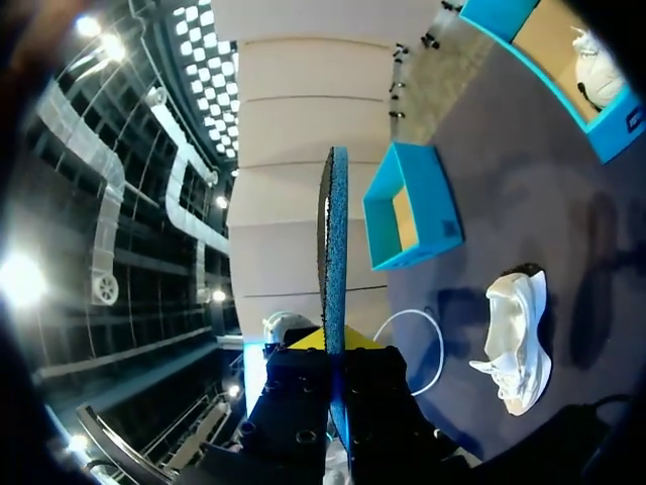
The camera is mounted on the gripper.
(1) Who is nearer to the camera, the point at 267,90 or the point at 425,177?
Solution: The point at 425,177.
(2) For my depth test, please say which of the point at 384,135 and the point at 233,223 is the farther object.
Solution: The point at 384,135.
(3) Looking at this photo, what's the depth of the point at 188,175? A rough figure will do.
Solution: 4.5 m.
